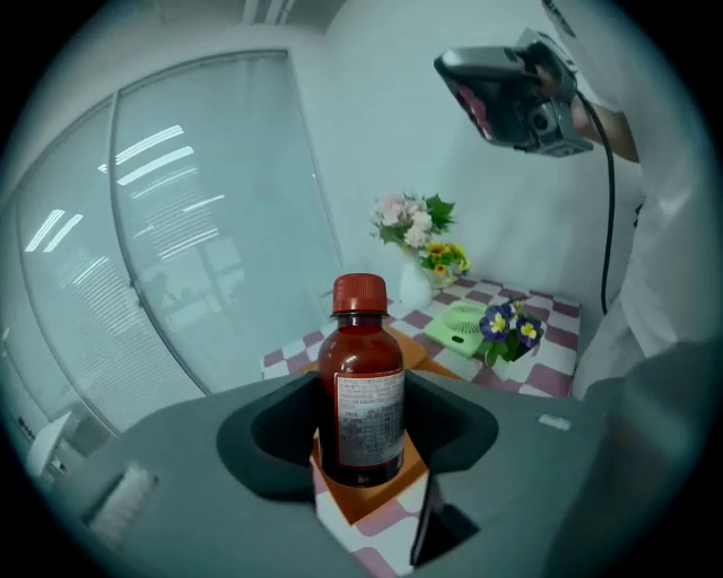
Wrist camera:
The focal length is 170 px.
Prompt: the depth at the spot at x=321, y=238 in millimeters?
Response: 923 millimetres.

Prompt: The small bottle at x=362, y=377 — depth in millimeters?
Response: 72 millimetres.

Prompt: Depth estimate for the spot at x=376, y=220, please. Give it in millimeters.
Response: 402 millimetres.

